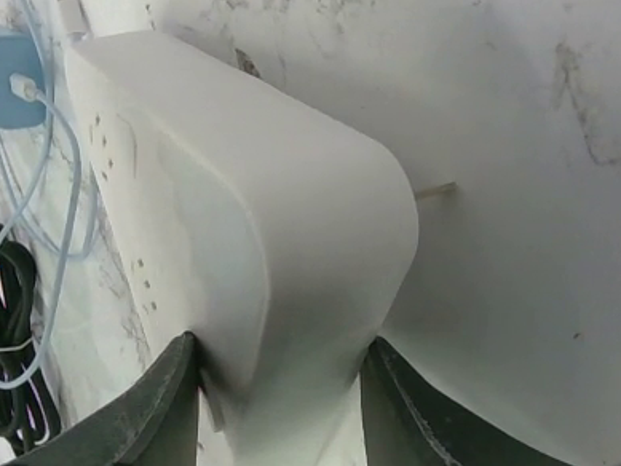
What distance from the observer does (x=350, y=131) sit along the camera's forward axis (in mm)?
120

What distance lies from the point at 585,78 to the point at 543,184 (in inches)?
0.77

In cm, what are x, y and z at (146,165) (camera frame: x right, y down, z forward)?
(-3.7, -1.5, 14.0)

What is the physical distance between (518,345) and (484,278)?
0.015 meters

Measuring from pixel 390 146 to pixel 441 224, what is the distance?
21 mm

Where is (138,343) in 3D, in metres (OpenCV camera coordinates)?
(-0.079, 0.051, 0.282)

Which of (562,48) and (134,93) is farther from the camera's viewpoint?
(134,93)

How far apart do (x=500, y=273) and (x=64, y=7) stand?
0.673 feet

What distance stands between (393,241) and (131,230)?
0.087 m

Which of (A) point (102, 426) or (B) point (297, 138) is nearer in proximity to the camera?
(A) point (102, 426)

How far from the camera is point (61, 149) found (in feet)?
0.978

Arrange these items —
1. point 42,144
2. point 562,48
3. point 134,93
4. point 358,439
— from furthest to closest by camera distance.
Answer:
1. point 42,144
2. point 358,439
3. point 134,93
4. point 562,48

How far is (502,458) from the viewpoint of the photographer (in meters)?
0.076

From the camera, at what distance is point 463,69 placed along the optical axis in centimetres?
12.3

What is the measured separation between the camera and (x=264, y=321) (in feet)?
0.343

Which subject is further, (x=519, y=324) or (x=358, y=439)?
(x=358, y=439)

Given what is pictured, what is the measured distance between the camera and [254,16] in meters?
0.168

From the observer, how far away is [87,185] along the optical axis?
284 mm

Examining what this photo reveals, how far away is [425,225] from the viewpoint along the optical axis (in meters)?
0.139

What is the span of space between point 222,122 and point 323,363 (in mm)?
52

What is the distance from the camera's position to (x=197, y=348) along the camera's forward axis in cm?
13.6

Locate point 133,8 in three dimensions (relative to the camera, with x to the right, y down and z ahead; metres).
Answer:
(-0.061, -0.077, 0.216)

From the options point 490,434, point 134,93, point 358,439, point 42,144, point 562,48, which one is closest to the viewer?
point 490,434
